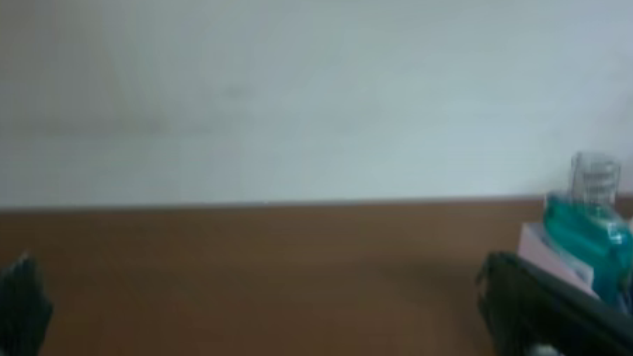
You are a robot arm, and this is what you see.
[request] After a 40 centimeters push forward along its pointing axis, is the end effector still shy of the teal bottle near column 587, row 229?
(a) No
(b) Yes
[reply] (a) No
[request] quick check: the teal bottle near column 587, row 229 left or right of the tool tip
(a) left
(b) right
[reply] (b) right
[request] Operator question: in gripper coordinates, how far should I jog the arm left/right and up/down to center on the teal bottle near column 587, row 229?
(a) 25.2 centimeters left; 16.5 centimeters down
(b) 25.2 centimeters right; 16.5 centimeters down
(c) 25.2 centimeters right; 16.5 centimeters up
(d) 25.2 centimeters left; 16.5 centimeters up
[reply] (b) 25.2 centimeters right; 16.5 centimeters down
